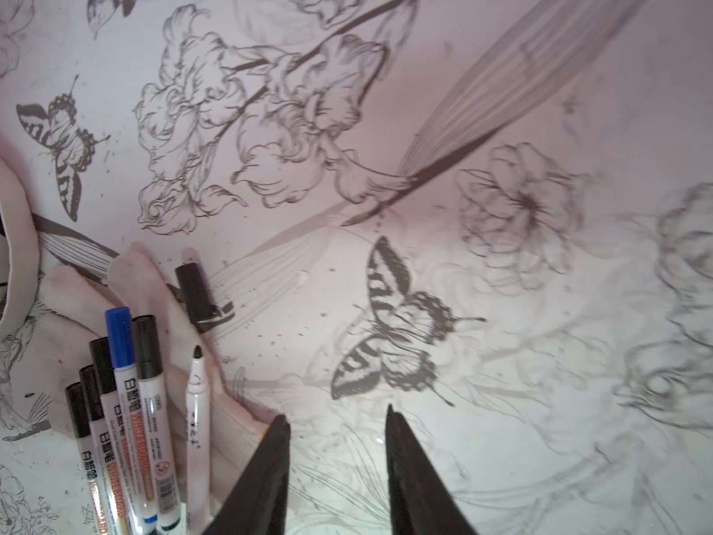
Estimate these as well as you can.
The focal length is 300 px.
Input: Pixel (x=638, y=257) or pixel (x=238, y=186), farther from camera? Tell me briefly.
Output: From the camera's viewpoint, the farther of pixel (x=638, y=257) and pixel (x=238, y=186) is pixel (x=238, y=186).
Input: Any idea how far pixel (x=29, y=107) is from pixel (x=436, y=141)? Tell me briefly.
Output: The actual distance between pixel (x=29, y=107) and pixel (x=436, y=141) is close to 29.6 cm.
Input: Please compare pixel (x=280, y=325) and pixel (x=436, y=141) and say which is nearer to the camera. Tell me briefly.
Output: Measured from the camera, the closer of pixel (x=280, y=325) and pixel (x=436, y=141) is pixel (x=436, y=141).
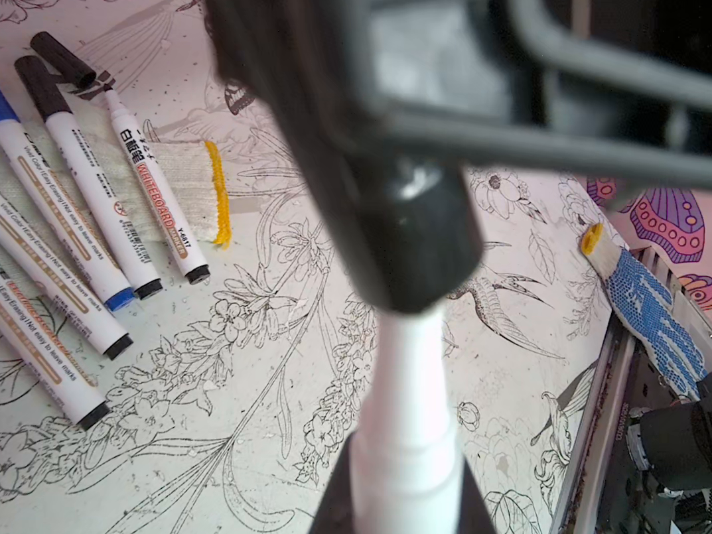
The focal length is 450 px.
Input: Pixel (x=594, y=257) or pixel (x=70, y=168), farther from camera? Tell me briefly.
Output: From the camera's viewpoint, the farther of pixel (x=594, y=257) and pixel (x=70, y=168) is pixel (x=594, y=257).
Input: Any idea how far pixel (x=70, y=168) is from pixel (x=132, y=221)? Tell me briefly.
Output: The actual distance between pixel (x=70, y=168) and pixel (x=132, y=221) is close to 3.9 cm.
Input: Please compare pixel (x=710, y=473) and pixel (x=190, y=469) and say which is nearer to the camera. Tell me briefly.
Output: Measured from the camera, the closer of pixel (x=710, y=473) and pixel (x=190, y=469) is pixel (x=190, y=469).
